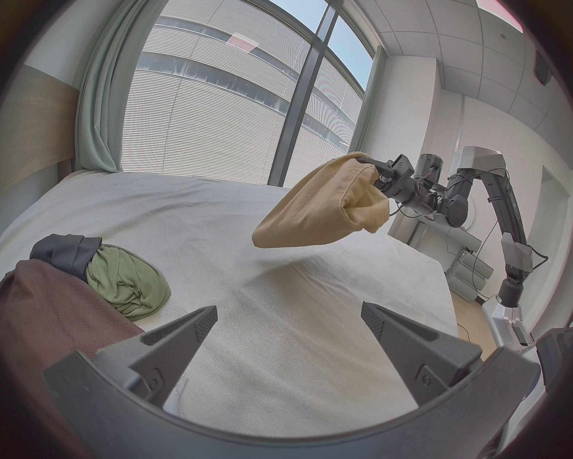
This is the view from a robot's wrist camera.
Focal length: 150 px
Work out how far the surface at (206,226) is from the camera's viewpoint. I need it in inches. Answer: Its depth is about 15.3 inches.
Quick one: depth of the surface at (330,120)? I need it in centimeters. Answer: Close to 148.8 centimeters.
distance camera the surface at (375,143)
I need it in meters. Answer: About 1.695 meters from the camera.
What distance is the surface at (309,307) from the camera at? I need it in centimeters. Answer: I'd estimate 25.7 centimeters.
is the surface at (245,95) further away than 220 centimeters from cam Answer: Nope.
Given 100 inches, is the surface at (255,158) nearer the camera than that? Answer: Yep.
